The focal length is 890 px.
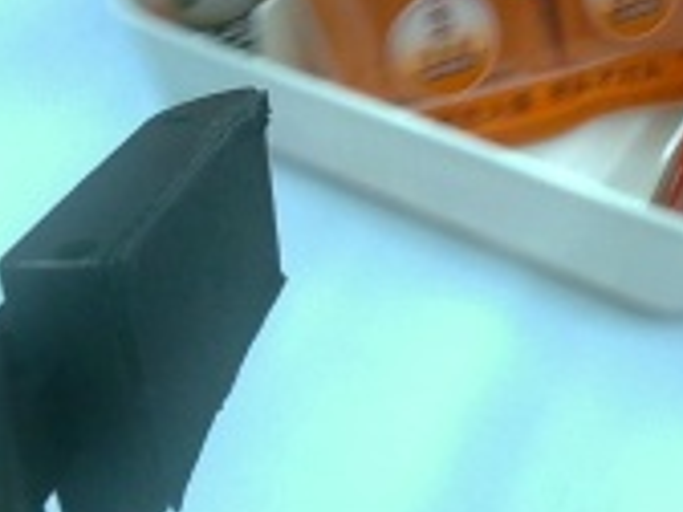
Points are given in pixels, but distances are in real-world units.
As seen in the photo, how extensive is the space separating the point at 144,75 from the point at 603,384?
0.209m

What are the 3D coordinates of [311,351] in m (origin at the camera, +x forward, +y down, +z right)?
(0.271, 0.028, -0.007)

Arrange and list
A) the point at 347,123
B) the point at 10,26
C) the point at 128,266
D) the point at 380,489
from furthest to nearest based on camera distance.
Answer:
the point at 10,26 > the point at 347,123 > the point at 380,489 > the point at 128,266

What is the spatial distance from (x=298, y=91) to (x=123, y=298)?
7.93 inches

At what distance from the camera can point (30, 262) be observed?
0.248ft

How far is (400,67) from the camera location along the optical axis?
268 mm

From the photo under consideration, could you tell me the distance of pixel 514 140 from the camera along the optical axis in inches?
11.92

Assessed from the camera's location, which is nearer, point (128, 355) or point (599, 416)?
point (128, 355)

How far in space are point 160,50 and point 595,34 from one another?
14.3 centimetres

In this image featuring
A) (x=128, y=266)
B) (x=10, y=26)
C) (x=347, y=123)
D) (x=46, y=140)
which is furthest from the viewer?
(x=10, y=26)

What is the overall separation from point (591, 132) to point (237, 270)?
9.39 inches

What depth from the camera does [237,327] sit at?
98 millimetres

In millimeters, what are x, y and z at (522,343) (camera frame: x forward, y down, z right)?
(267, 27, 55)

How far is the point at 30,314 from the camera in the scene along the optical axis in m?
0.077

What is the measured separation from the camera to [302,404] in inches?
10.24

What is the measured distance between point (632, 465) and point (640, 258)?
0.189ft

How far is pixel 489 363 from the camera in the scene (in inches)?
10.36

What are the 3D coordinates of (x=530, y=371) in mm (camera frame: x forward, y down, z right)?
(261, 34, 57)

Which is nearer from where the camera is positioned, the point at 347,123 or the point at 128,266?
the point at 128,266

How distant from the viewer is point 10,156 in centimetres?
32.9

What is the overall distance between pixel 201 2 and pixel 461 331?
13.5cm

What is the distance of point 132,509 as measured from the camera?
84 millimetres

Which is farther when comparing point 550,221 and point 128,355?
point 550,221
